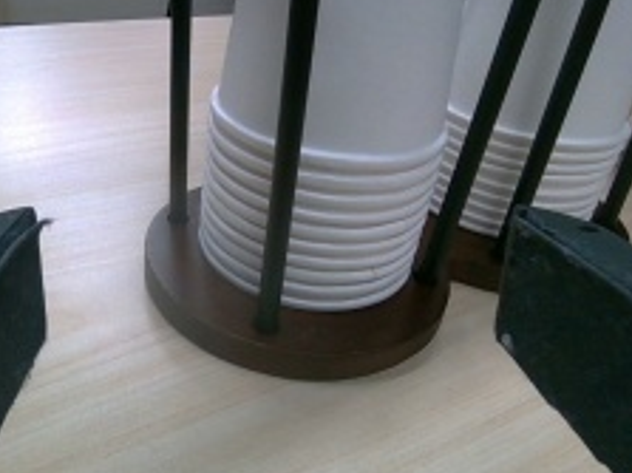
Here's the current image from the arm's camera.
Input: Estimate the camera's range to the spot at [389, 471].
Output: 17 cm.
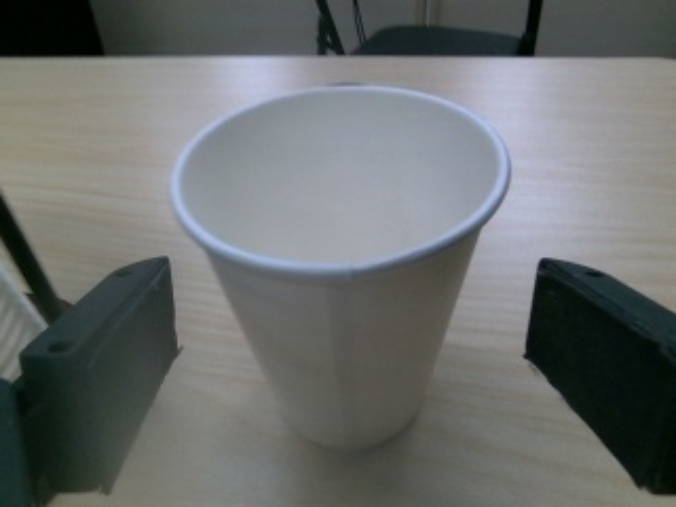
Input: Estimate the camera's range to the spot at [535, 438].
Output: 14 cm.
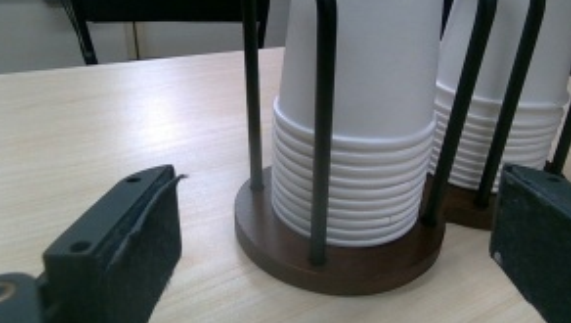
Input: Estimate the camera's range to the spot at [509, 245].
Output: 9 cm.
